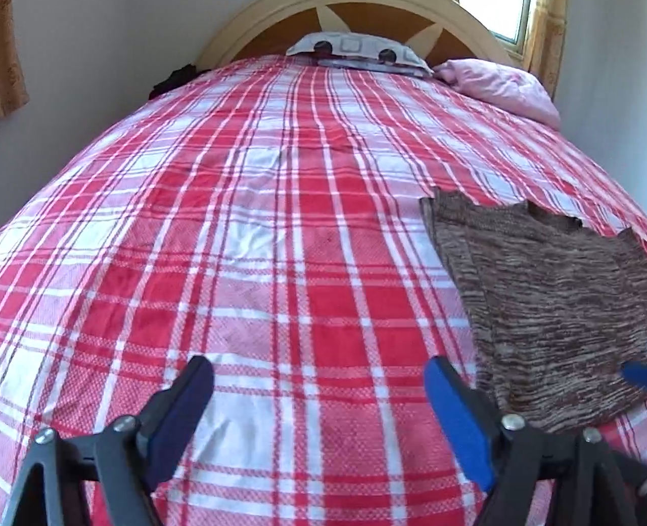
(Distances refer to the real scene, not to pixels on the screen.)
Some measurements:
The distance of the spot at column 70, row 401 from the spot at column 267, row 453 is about 13 centimetres.
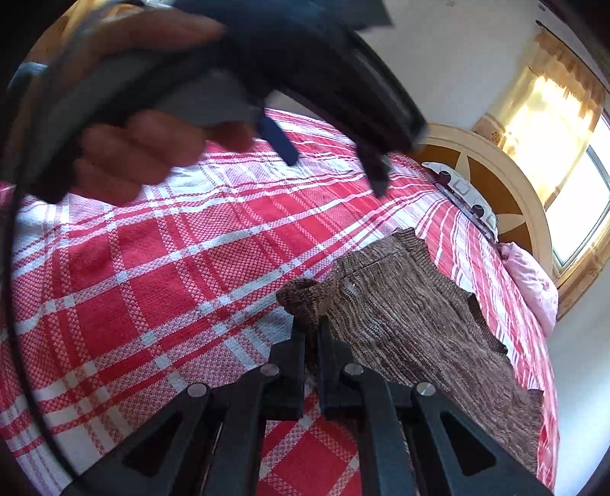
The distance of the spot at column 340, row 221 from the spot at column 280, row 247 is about 11 centimetres.
